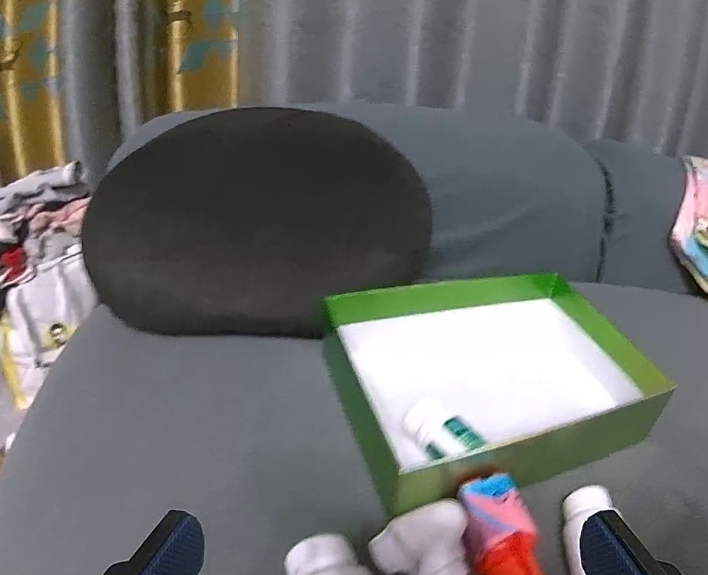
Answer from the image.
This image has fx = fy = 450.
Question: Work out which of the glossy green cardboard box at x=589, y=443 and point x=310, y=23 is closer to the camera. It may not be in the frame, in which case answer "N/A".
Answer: glossy green cardboard box at x=589, y=443

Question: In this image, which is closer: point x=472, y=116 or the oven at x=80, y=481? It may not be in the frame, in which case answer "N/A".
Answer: N/A

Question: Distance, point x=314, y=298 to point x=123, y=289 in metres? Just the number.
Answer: 0.207

